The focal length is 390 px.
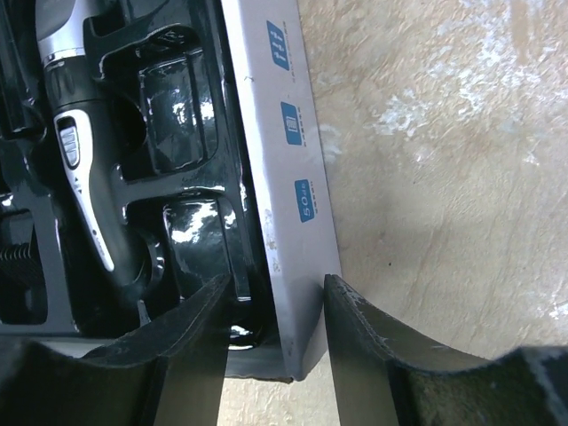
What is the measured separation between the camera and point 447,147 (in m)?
0.154

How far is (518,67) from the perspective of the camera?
14.1 cm

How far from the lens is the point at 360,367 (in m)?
0.078

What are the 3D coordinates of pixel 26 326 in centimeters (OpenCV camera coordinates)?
(-13.9, 6.1, 20.3)

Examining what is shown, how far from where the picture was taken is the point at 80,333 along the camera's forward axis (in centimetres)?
18.5

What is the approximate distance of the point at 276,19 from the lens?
0.145 metres

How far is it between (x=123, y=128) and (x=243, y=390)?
0.152 meters

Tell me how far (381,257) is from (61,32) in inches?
6.89

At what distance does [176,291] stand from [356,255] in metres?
0.081

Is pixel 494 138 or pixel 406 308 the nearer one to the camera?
pixel 494 138

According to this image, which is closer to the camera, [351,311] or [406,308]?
[351,311]

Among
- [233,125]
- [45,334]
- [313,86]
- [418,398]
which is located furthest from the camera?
[45,334]

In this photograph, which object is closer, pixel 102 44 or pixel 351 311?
pixel 351 311

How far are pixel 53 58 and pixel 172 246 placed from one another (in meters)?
0.103

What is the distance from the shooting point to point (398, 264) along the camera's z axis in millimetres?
168

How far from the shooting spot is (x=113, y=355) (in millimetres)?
70

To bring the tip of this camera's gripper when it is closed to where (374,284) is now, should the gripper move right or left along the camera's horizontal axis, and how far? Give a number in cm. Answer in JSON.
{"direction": "right", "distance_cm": 4.4}

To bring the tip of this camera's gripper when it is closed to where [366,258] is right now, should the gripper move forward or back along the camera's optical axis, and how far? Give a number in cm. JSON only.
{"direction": "forward", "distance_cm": 2.6}

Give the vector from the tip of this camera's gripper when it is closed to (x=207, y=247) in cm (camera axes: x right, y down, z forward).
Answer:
(-2.7, -1.5, 0.4)

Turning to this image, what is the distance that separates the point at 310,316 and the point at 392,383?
8.1cm

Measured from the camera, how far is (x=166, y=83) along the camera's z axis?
15.5 centimetres

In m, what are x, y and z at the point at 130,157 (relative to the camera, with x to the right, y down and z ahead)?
(-0.067, -0.024, 0.168)

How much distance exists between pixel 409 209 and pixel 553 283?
0.059 metres

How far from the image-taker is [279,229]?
126mm

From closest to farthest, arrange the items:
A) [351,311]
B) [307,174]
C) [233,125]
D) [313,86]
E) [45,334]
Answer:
1. [351,311]
2. [233,125]
3. [307,174]
4. [313,86]
5. [45,334]

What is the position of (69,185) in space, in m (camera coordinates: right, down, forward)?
(-0.105, -0.013, 0.186)

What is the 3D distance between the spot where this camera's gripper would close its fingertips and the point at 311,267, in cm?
1.6
